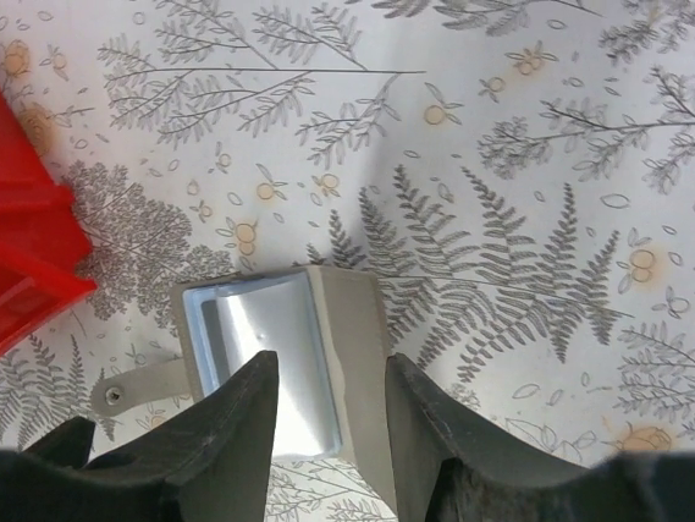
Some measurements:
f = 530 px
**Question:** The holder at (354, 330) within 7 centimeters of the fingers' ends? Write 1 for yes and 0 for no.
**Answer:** 0

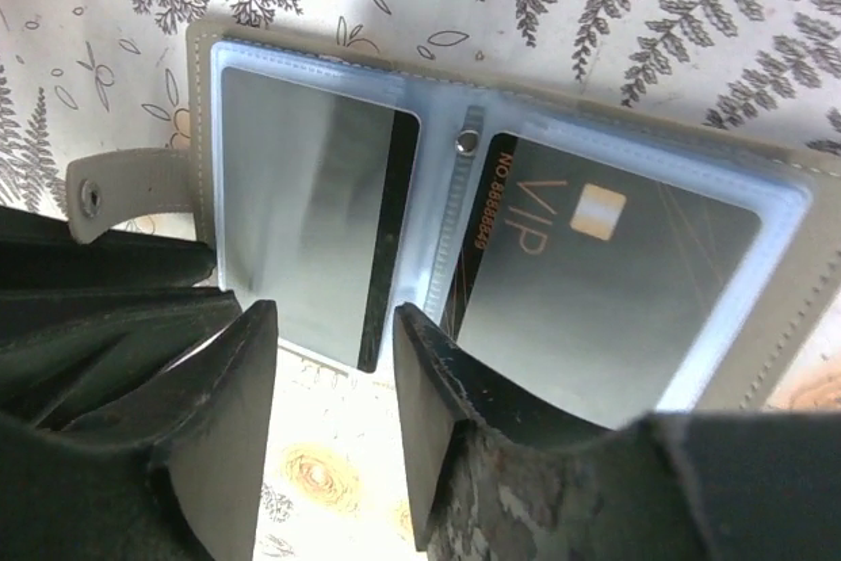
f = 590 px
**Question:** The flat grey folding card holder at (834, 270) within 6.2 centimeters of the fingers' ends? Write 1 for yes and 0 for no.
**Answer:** 0

